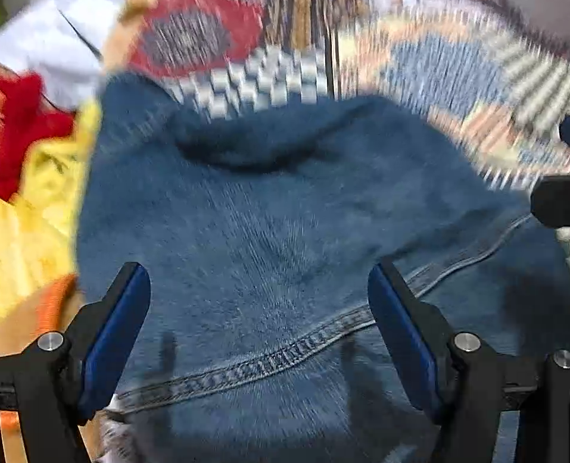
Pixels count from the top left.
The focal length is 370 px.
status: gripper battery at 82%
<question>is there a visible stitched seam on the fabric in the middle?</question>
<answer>yes, there is</answer>
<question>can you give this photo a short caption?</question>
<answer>a robot gripper hovers over a piece of blue denim lying on a colorful patterned cover.</answer>
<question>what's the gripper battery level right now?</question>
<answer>the gripper battery is at 82%.</answer>
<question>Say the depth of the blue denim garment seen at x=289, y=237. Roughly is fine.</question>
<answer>19cm.</answer>
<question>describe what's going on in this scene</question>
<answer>a piece of dark blue denim with a stitched seam is spread out over a multicolored patterned cover. black gripper fingers with blue inner pads reach in from the bottom, and some yellow and red fabric shows on the left.</answer>
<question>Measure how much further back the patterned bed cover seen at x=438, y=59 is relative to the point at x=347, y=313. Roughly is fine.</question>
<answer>15cm.</answer>
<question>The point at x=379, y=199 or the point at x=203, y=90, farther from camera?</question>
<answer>The point at x=203, y=90.</answer>
